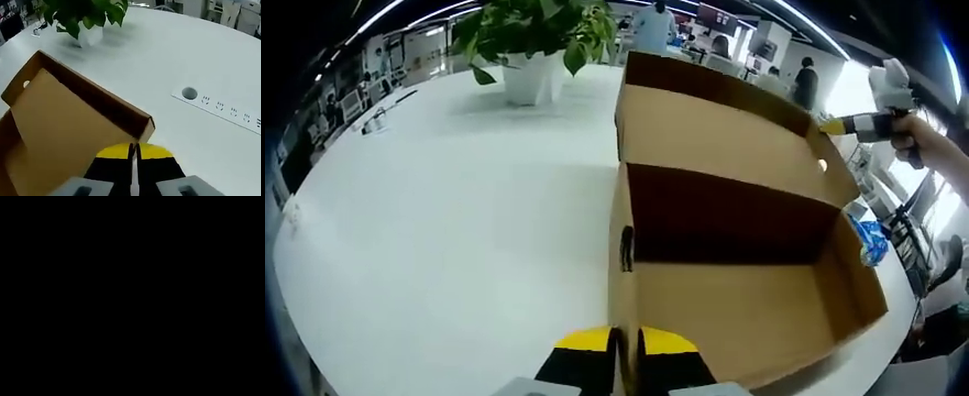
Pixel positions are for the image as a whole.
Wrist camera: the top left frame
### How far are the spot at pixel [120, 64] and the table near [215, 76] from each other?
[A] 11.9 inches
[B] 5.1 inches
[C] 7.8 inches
A

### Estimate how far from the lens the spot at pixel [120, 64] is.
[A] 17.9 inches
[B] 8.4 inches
A

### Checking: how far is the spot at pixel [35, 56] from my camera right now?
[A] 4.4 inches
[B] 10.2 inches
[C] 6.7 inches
B

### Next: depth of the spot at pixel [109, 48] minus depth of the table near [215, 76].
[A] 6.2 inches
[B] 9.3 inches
A

